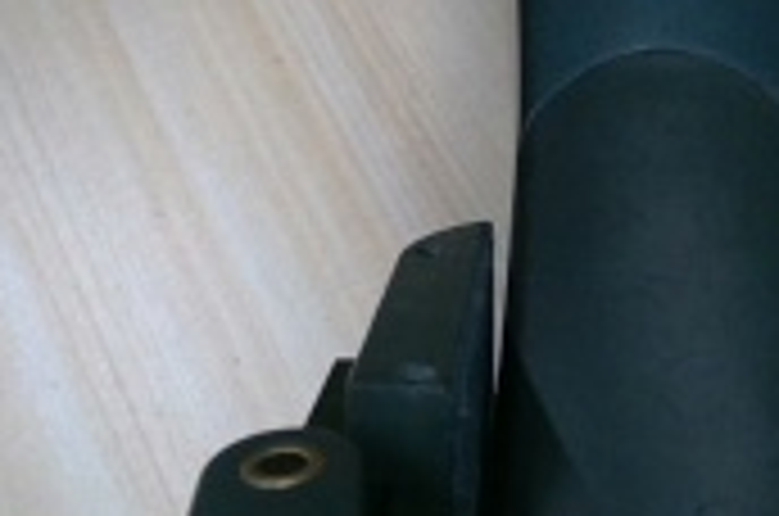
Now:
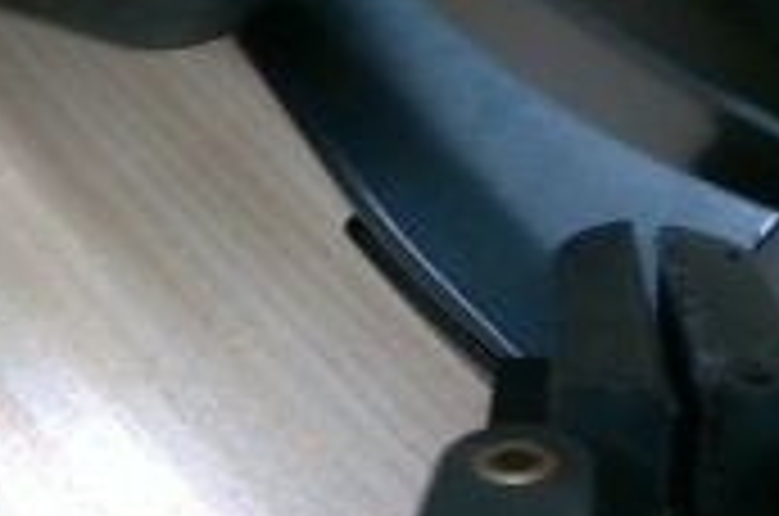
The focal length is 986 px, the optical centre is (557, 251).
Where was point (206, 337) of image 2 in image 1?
out of view
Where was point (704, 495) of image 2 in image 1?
on the gripper
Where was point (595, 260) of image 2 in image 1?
on the gripper
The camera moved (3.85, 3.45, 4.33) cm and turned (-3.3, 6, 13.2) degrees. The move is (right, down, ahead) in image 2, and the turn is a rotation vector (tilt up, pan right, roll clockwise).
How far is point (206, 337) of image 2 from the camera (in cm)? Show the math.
Same point in image 1: out of view, so can't triangulate
Estimated depth ≈ 12.8 cm
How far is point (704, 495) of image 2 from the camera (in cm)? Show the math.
Same point in image 1: it moves with the camera, so can't triangulate
Estimated depth ≈ 7.4 cm
